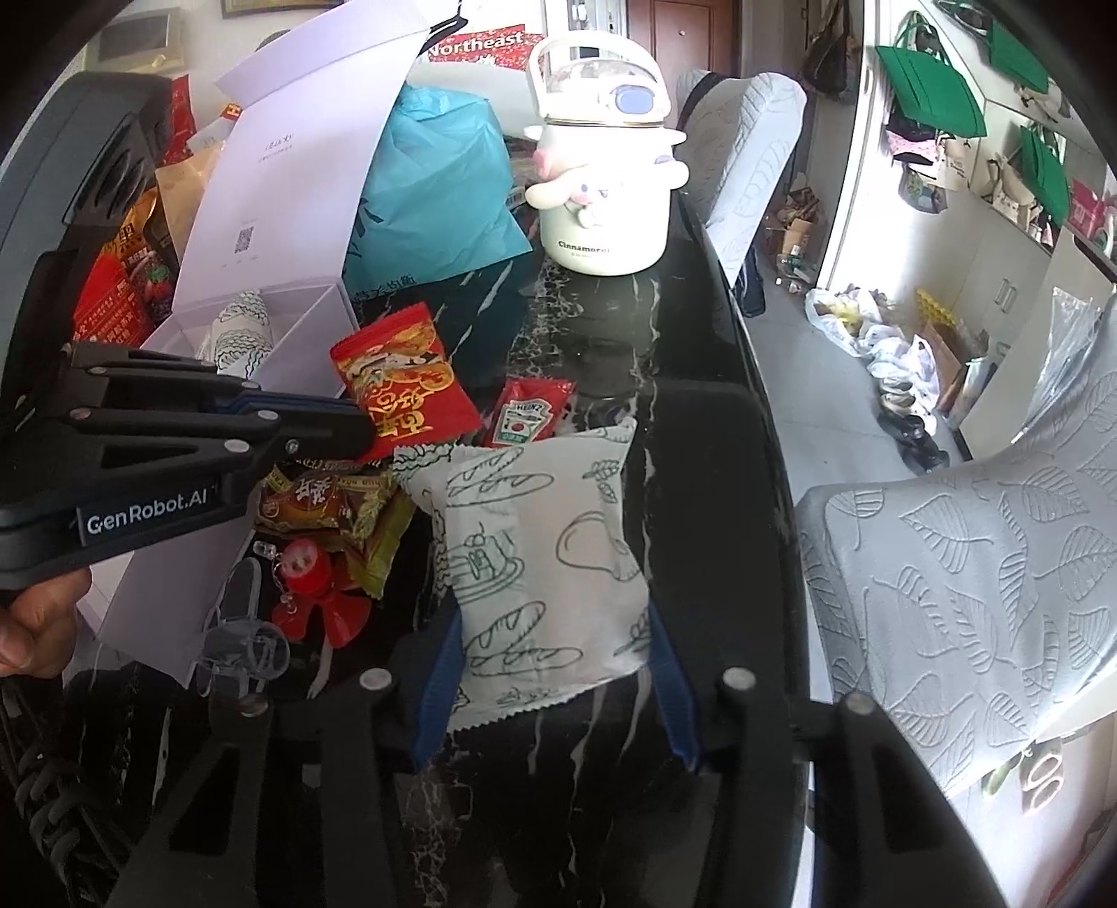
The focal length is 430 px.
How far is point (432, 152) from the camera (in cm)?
22.9
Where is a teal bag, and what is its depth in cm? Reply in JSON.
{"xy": [433, 182], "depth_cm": 23.6}
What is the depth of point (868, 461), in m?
1.093
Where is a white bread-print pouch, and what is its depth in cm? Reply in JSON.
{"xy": [545, 552], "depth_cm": 11.0}
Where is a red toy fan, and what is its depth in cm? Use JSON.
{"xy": [315, 594], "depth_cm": 14.1}
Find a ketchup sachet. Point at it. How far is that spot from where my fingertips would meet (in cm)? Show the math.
Where the fingertips would meet: at (557, 601), depth ≈ 12.9 cm
Ketchup sachet: at (528, 413), depth ≈ 20.3 cm
Forward = object depth - fingertip depth = 20.3 - 12.9 = 7.4 cm
Right of the fingertips ≈ -1.3 cm
Down from the fingertips ≈ -7.0 cm
Total distance = √(forward² + right² + down²) = √(7.4² + (-1.3)² + (-7.0)²) = 10.3 cm
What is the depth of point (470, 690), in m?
0.102
